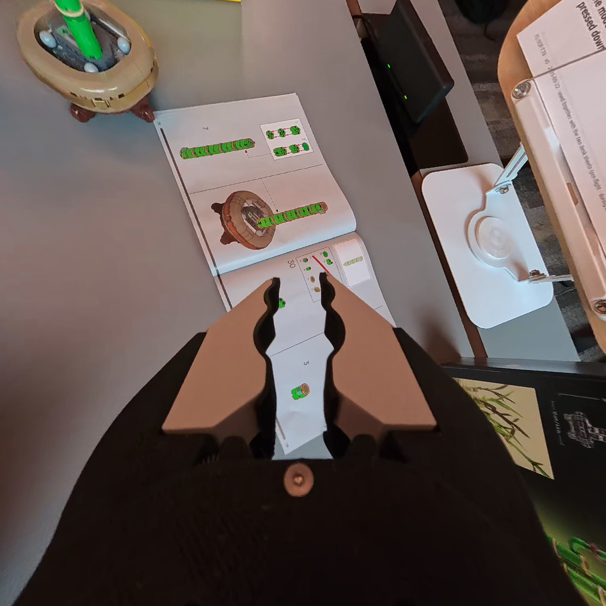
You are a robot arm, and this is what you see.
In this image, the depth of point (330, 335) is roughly 11 centimeters.
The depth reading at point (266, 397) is 7 centimeters.
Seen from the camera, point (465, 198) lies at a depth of 36 centimeters.
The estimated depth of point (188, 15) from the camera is 31 centimeters.
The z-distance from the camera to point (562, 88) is 20 centimeters.
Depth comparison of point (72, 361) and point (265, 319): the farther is point (72, 361).
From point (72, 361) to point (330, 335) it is 25 centimeters.
